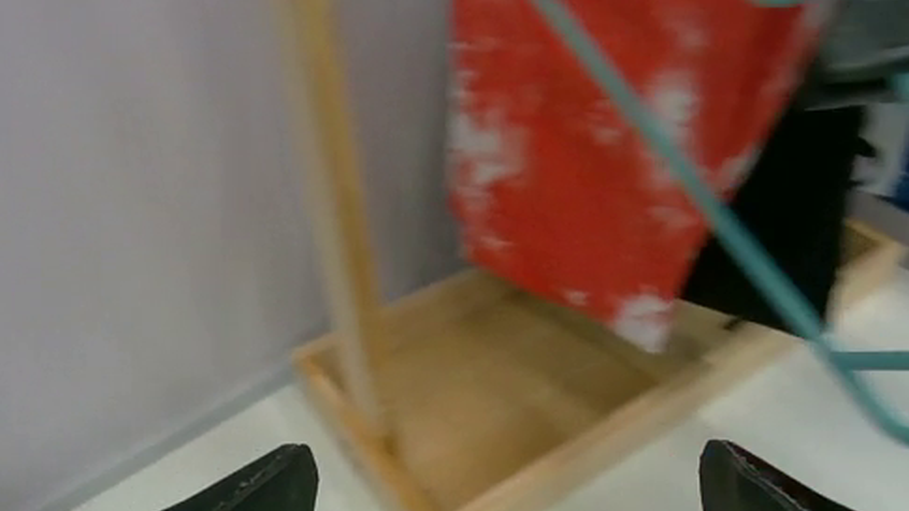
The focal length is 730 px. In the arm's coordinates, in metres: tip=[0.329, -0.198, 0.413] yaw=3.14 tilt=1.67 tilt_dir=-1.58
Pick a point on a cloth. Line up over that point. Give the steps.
Cloth: pixel (562, 199)
Going straight down, the gripper lands: below the picture
Gap right in the picture ≈ 0.031 m
Gap up in the picture ≈ 0.348 m
Picture right, in the arm's axes = (cos(yaw), sin(yaw)) = (cos(3.14), sin(3.14)) = (-1.000, 0.002)
Picture up, in the arm's axes = (-sin(yaw), cos(yaw)) = (-0.002, -1.000)
Move = gap right × picture right + gap up × picture up = 0.031 × (-1.000, 0.002) + 0.348 × (-0.002, -1.000) = (-0.032, -0.348) m
New position = tip + move = (0.329, -0.198) + (-0.032, -0.348) = (0.297, -0.546) m
Length of the move = √((-0.032)² + (-0.348)²) = 0.349 m
Already lined up (within 0.02 m)? 0.349 ≥ 0.02, so no
